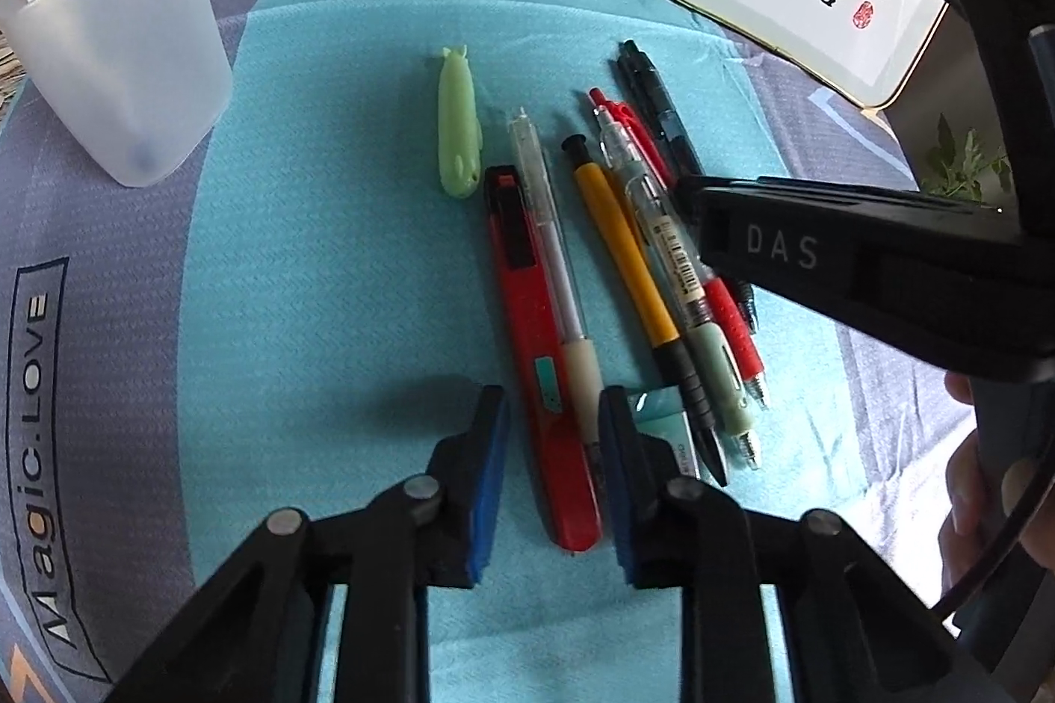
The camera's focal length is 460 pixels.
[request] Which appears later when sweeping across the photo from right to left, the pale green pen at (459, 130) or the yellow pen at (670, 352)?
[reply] the pale green pen
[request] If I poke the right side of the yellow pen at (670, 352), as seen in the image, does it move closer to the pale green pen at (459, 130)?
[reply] yes
